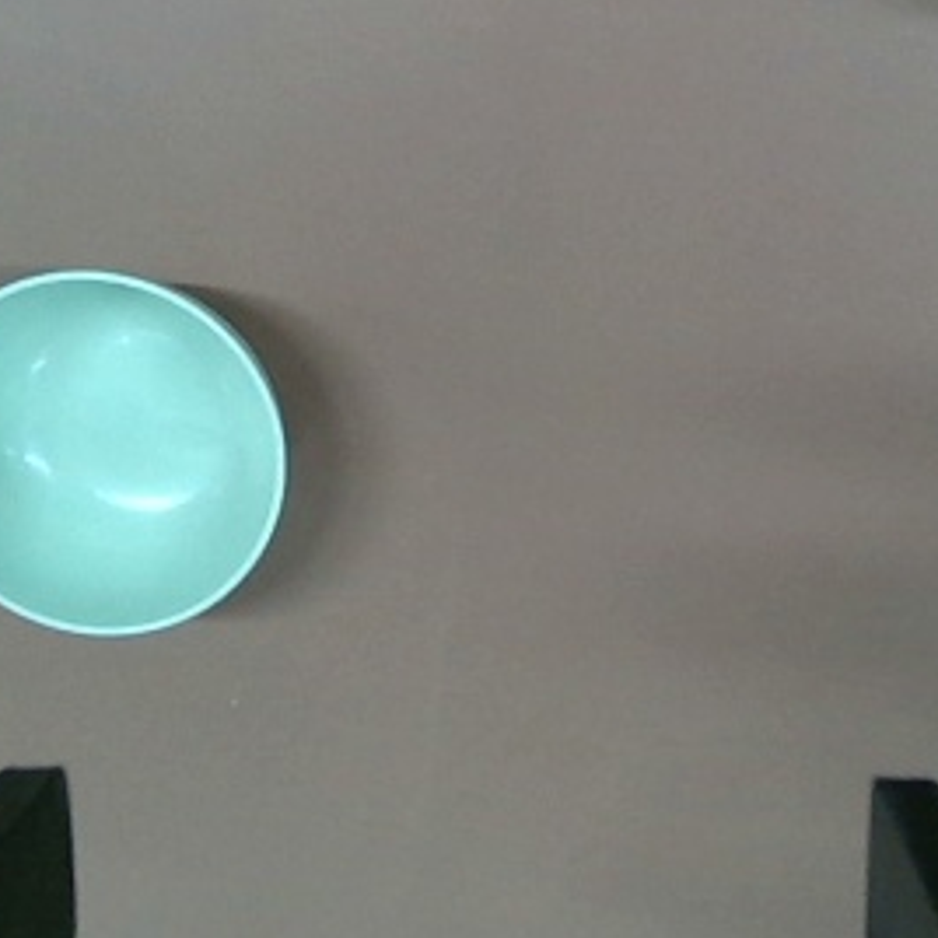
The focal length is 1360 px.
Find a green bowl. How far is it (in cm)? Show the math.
Location: (92, 432)
Endpoints: (96, 274), (96, 635)
Span in the image = 635 - 274 = 361 px
Physical span ~ 13.3 cm
Distance = focal length * physical span / span in the image = 1360 * 13.3 / 361 = 50.1 cm
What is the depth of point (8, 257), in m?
0.522
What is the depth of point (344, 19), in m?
0.504
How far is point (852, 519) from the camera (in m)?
0.541
